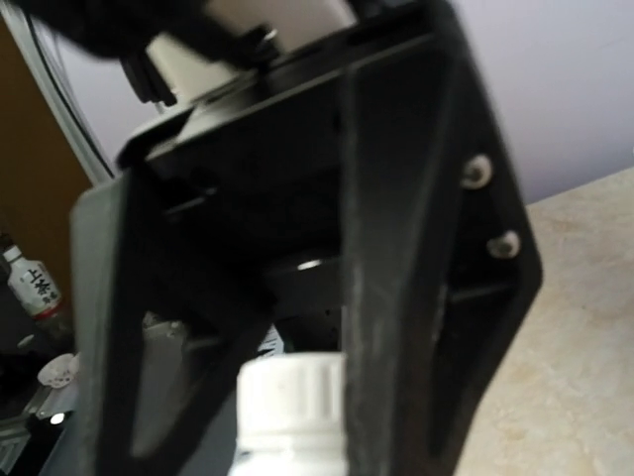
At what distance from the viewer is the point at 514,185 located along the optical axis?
0.097 metres

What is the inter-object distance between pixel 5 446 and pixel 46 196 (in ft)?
1.449

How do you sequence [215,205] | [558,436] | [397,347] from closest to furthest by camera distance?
[397,347] → [215,205] → [558,436]

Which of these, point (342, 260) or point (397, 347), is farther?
point (342, 260)

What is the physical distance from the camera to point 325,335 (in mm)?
584

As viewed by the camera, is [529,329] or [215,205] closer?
[215,205]

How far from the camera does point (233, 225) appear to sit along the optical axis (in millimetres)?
132

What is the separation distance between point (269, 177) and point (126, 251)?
0.124 feet

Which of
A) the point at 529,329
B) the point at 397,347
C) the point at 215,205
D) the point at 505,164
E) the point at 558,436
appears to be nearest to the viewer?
the point at 397,347

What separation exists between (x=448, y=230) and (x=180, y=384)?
0.086 metres

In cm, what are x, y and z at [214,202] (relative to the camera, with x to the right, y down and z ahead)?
(-2.5, -0.9, 12.6)

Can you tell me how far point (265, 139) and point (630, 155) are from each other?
2.634 feet

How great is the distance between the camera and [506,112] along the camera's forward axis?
70.4cm

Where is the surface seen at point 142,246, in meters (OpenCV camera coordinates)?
(-0.041, 0.002, 0.118)

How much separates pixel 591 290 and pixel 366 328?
0.519m

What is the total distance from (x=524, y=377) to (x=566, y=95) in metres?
0.458

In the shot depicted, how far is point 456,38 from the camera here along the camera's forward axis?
3.44 inches

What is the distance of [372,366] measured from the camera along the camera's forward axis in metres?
0.068

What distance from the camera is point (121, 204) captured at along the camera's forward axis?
0.116m

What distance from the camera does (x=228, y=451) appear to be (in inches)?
20.08

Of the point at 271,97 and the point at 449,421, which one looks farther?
the point at 271,97

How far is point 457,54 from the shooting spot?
0.083m

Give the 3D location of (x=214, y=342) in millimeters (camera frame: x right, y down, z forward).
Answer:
(-28, 29, 140)
